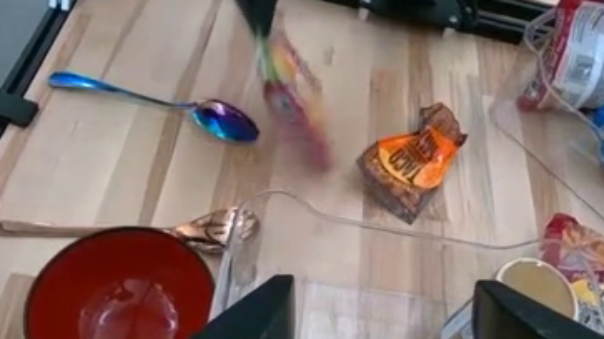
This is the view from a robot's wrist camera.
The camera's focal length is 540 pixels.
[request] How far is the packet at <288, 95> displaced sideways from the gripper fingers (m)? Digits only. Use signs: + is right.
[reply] -0.053
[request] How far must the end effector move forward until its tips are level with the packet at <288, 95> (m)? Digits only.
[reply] 0.377
